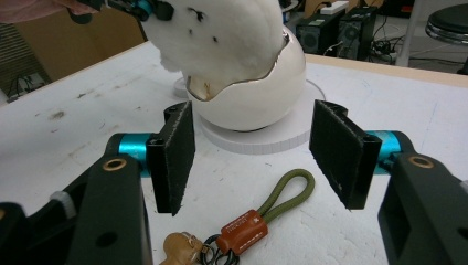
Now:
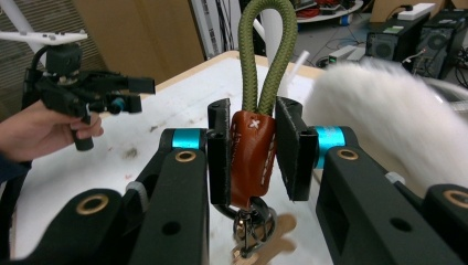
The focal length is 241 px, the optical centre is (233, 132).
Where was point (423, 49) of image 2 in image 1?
[342, 39]
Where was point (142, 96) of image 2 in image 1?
[73, 74]
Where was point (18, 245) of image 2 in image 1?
out of view
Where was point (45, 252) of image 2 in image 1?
on the gripper
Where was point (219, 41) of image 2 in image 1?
hidden
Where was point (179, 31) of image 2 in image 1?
[121, 26]
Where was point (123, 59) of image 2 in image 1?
[60, 55]
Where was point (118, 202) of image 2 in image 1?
on the gripper
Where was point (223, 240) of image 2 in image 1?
hidden
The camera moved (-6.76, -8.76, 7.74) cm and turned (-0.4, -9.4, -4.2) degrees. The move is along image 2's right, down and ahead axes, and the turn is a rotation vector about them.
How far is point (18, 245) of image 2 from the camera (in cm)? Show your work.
Match in image 1: out of view, so can't triangulate
Depth by eye ≈ 29.0 cm
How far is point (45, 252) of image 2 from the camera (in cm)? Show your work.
Match in image 1: it moves with the camera, so can't triangulate
Depth by eye ≈ 4.4 cm
